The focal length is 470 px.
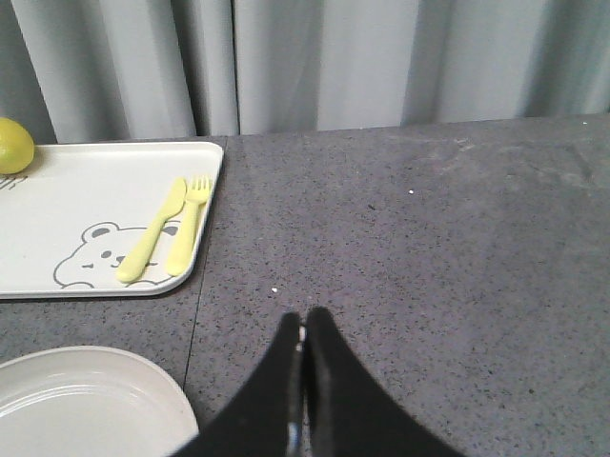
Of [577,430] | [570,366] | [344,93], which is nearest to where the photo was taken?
[577,430]

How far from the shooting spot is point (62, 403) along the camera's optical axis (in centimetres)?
32.0

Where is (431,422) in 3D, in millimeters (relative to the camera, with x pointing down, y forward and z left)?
(131, 303, -83)

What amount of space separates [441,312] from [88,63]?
0.538m

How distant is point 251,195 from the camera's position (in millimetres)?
526

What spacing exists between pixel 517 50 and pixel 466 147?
148 millimetres

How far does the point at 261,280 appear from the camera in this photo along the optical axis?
414 millimetres

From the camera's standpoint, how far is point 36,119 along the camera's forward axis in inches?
25.79

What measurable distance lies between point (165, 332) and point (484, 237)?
30.3 cm

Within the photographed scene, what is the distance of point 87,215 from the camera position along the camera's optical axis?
497mm

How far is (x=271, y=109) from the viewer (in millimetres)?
650

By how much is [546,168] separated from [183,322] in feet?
1.449

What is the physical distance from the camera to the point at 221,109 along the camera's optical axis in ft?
2.083

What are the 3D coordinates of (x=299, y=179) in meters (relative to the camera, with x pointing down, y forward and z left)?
(-0.045, 0.552, 0.003)

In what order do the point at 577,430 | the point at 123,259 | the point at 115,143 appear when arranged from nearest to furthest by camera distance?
the point at 577,430, the point at 123,259, the point at 115,143

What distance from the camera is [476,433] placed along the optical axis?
296mm

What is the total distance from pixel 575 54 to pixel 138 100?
596 millimetres

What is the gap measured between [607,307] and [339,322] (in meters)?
0.213

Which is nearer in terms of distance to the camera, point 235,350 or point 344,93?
point 235,350

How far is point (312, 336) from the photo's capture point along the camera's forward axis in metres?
0.097

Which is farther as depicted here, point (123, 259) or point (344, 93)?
point (344, 93)

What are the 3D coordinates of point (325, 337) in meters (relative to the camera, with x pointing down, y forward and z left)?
(0.025, 0.096, -0.005)

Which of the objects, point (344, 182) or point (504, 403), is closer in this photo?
point (504, 403)
